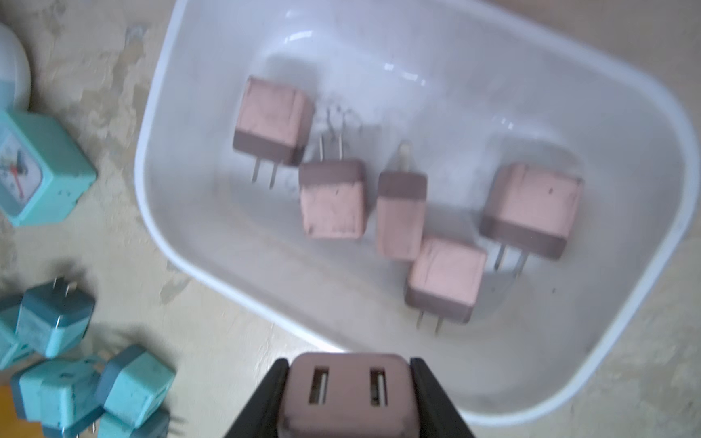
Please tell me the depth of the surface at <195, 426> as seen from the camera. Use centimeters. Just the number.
23.9
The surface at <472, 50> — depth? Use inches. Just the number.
5.3
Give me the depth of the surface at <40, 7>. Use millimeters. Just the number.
216
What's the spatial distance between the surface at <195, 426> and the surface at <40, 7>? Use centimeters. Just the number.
34.4
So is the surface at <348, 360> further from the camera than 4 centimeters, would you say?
yep
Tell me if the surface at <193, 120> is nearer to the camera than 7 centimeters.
nope
